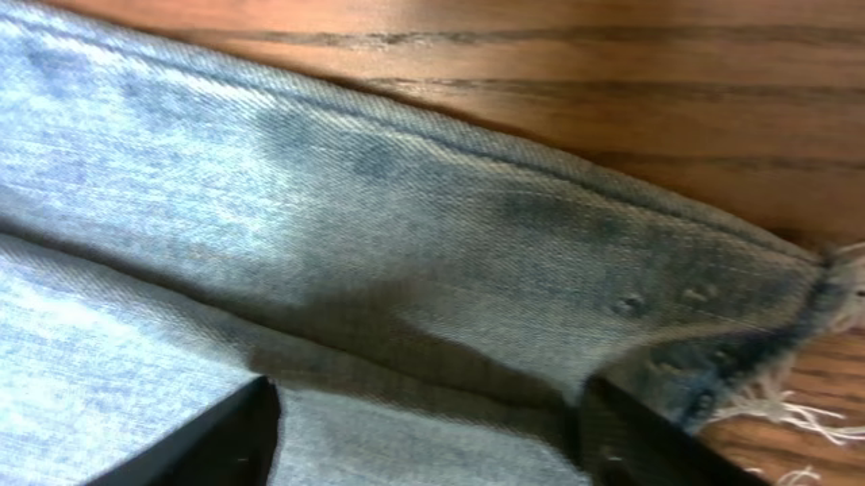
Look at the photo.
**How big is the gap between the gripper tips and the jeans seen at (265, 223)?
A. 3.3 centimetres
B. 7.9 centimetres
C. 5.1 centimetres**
C

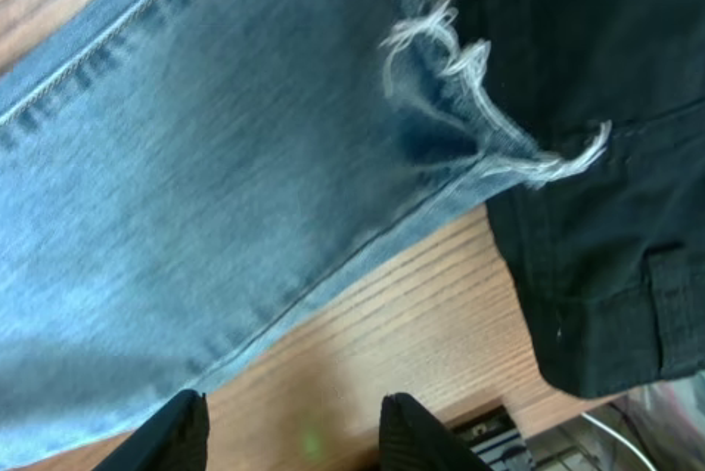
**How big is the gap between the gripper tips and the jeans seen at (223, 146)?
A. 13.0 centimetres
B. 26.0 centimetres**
A

